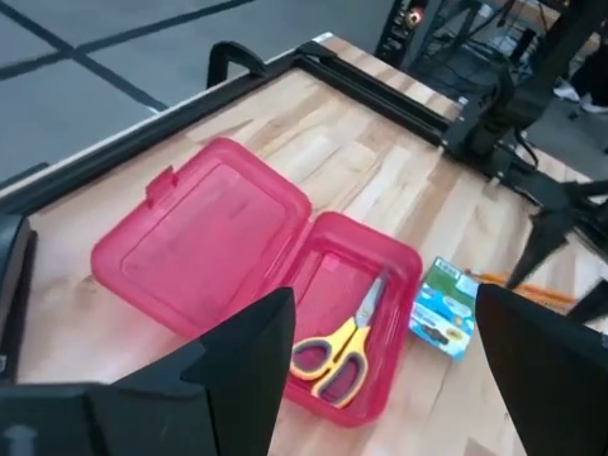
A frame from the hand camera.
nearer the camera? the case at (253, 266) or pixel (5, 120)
case at (253, 266)
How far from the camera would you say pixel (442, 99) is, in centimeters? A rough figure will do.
83
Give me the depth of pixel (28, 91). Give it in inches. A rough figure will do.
71
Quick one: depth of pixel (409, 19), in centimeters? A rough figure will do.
246
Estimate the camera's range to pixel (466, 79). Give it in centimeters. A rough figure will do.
279
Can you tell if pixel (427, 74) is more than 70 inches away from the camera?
Yes
